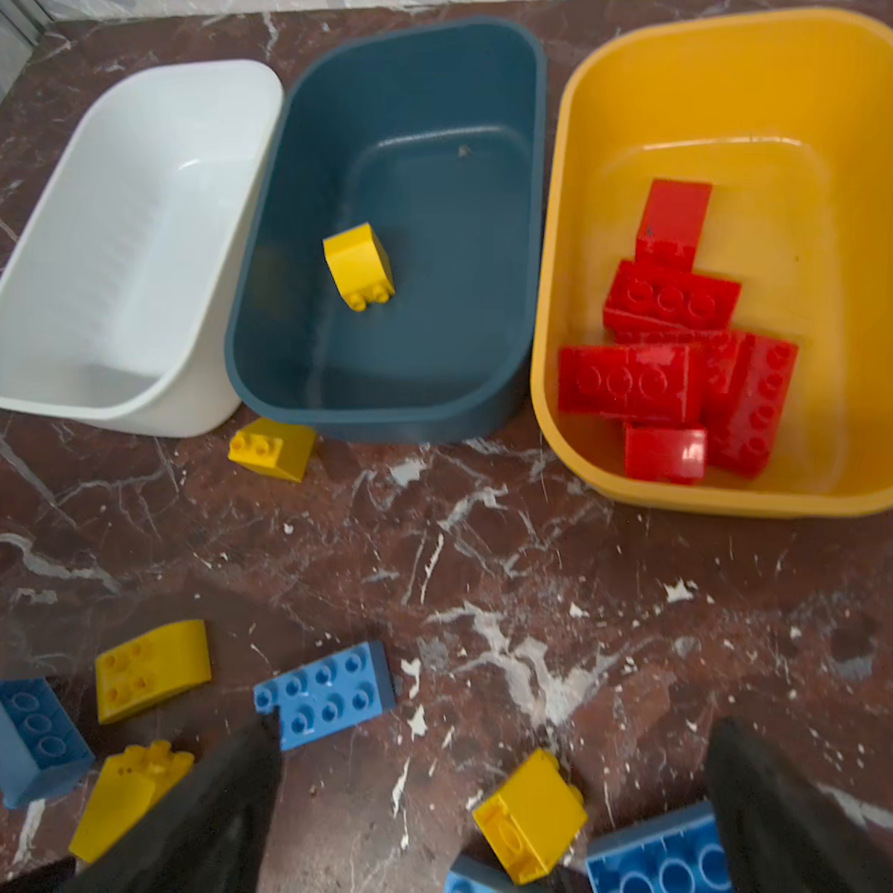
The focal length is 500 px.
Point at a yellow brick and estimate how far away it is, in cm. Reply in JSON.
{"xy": [531, 820], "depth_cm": 20.5}
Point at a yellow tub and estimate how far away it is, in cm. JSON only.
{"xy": [775, 106], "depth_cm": 28.8}
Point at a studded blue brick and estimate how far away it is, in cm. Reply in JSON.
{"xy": [25, 736], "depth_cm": 26.4}
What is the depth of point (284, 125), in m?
0.31
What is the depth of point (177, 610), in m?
0.30
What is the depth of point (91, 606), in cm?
31.0
